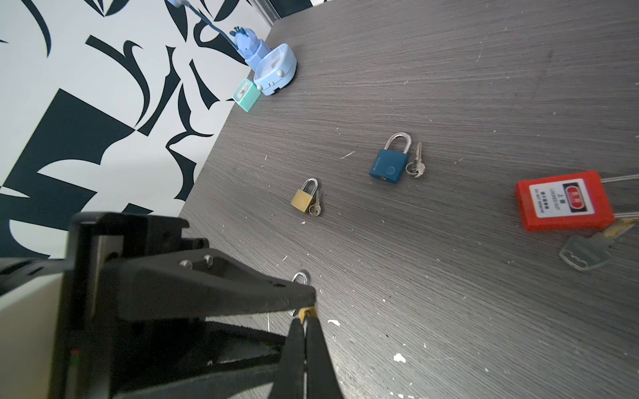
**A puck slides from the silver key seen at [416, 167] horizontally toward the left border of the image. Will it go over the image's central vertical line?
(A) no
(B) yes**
B

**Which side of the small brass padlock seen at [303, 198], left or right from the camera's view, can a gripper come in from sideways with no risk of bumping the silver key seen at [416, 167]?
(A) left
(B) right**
A

